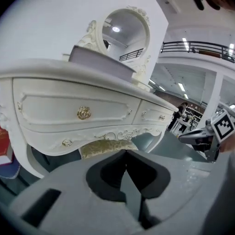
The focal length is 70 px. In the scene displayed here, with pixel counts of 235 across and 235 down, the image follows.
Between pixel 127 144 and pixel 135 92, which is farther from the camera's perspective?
pixel 127 144

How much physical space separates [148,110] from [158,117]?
117 millimetres

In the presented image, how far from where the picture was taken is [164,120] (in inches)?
15.89

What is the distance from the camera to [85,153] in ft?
1.04

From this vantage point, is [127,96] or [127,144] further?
[127,144]

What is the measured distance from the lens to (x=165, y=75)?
124.13 inches

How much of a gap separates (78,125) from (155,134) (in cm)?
47.4

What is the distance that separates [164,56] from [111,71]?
350.9 cm

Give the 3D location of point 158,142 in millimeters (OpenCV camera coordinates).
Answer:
(398, 253, 597)

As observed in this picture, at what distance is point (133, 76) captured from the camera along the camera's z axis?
0.59 m

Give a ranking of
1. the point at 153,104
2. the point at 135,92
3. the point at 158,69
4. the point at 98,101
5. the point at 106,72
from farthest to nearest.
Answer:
the point at 158,69
the point at 153,104
the point at 135,92
the point at 98,101
the point at 106,72

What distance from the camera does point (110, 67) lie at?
14.2 cm

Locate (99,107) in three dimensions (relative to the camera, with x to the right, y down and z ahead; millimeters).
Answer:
(-47, -27, 182)

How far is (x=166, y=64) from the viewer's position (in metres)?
2.02

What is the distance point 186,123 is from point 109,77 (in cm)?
319.4

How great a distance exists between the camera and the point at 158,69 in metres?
2.89

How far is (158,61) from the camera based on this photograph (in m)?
2.21
